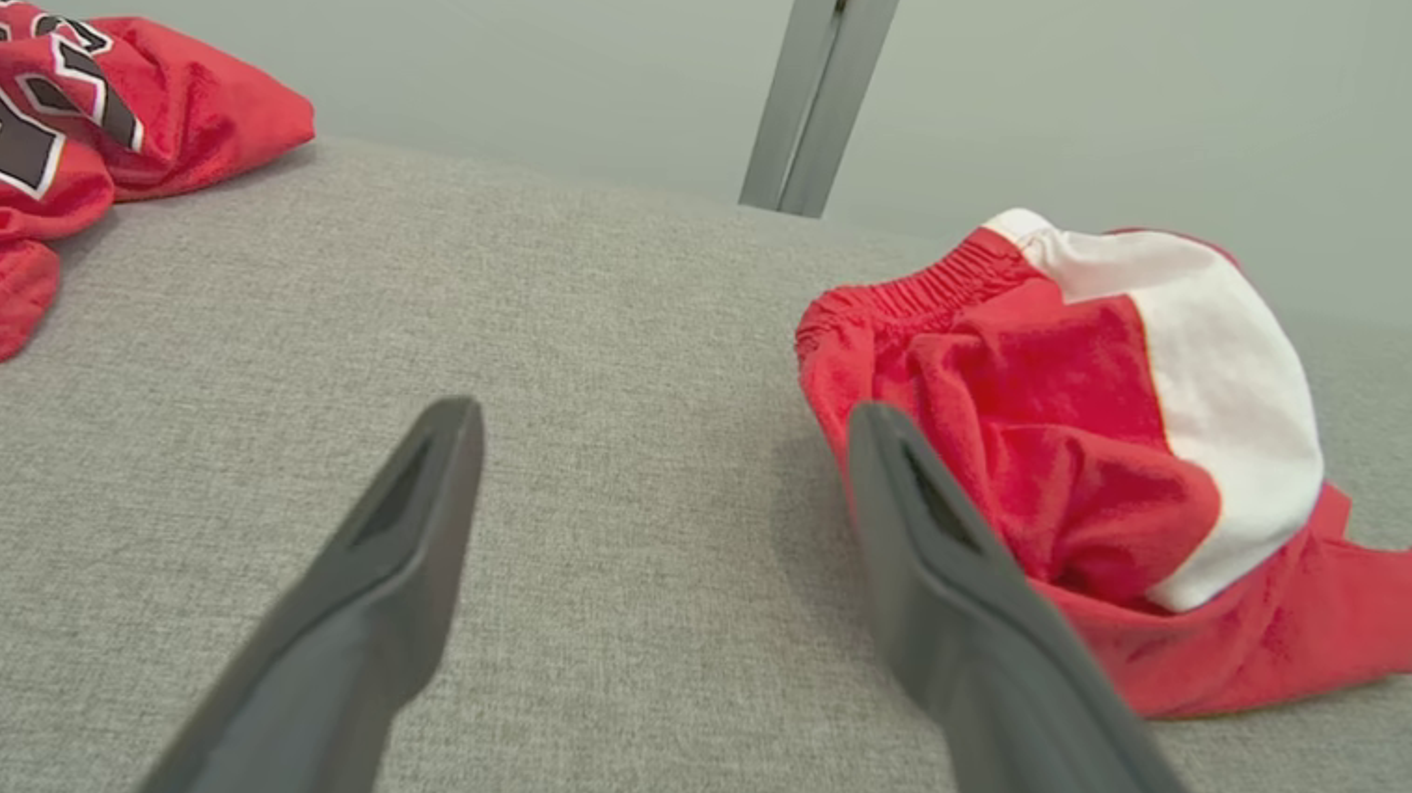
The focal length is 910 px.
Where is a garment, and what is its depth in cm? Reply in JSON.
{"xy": [1083, 486], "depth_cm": 19.1}
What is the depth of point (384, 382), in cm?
27.2
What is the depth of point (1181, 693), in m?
0.211
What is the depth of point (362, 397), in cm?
26.5
